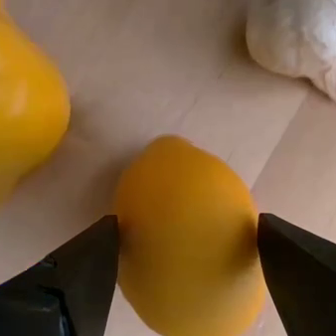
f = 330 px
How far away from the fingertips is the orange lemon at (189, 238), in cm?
~1.0 centimeters.

